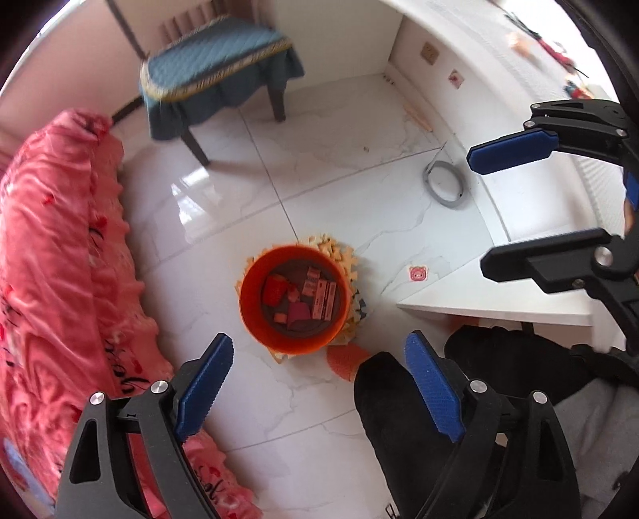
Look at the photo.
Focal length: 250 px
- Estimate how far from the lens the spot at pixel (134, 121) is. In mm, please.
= 839
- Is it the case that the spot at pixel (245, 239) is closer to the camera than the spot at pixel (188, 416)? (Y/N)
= N.
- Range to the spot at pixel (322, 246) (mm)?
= 738
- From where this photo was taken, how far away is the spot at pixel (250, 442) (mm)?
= 739
